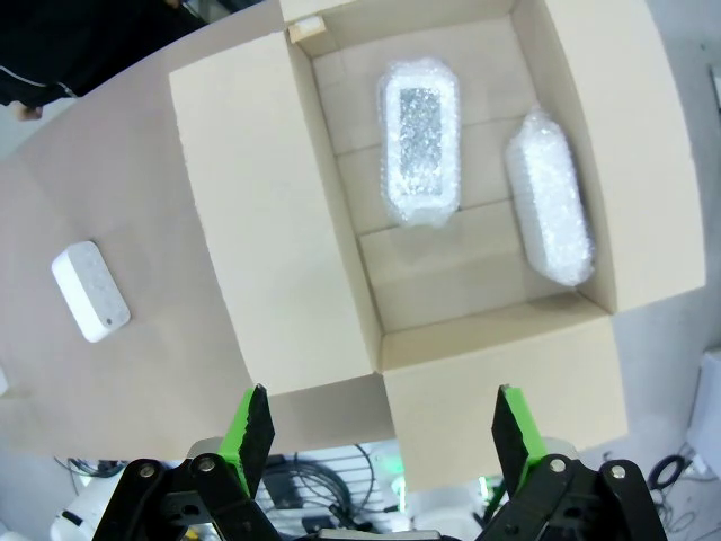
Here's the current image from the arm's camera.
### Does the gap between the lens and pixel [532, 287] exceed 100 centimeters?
No

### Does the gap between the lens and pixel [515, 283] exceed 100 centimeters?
No

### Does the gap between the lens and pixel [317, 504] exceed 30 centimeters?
Yes

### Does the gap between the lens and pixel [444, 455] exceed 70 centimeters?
No

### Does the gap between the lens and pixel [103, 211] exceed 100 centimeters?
No

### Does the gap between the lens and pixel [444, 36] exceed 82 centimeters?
No

